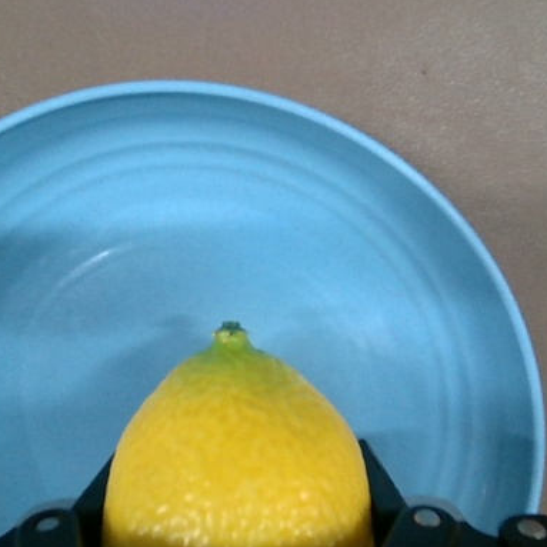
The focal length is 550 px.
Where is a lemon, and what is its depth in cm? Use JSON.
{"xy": [237, 494], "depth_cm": 10.5}
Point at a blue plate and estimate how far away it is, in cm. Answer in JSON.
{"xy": [72, 252], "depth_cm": 15.8}
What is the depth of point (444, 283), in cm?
14.9
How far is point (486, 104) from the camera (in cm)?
16.3
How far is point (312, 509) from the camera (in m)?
0.11
